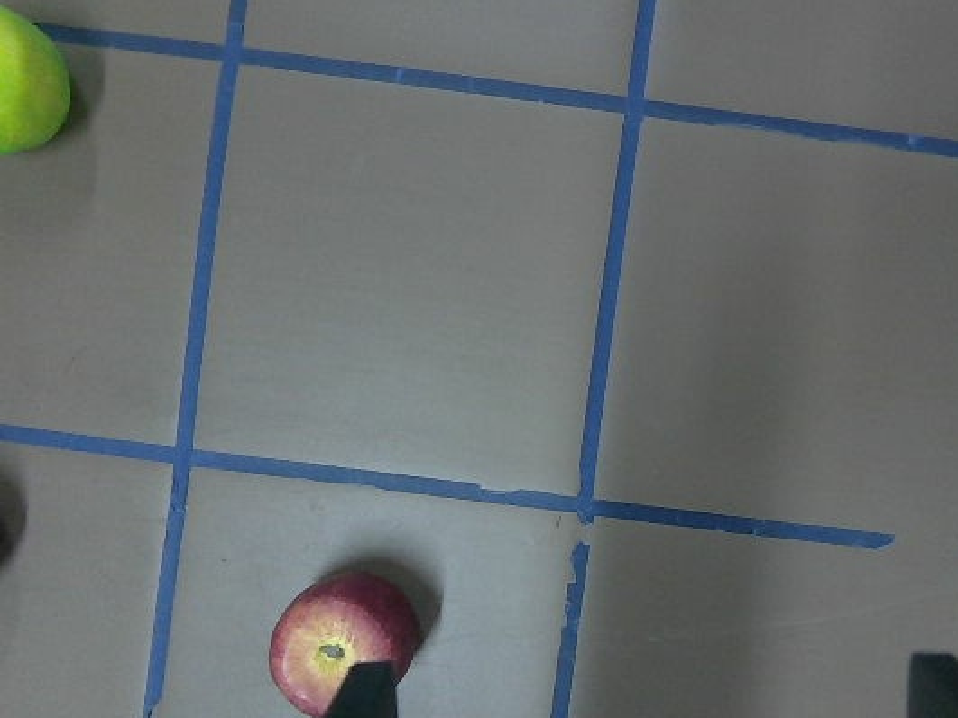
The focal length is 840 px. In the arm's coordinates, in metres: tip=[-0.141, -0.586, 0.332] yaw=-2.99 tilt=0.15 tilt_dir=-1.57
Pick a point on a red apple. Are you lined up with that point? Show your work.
Red apple: at (354, 616)
Spot straight below the gripper: (596, 490)
Gap right in the picture ~ -0.129 m
Gap up in the picture ~ -0.056 m
Picture right, in the arm's axes = (cos(yaw), sin(yaw)) = (cos(-2.99), sin(-2.99)) = (-0.989, -0.151)
Picture up, in the arm's axes = (-sin(yaw), cos(yaw)) = (0.151, -0.989)
Move = gap right * picture right + gap up * picture up = -0.129 * (-0.989, -0.151) + (-0.056) * (0.151, -0.989) = (0.119, 0.075) m
New position = tip + move = (-0.141, -0.586) + (0.119, 0.075) = (-0.022, -0.511) m
Length of the move = sqrt(0.119**2 + 0.075**2) = 0.141 m
Lined up (within 0.02 m)? 0.141 >= 0.02, so no
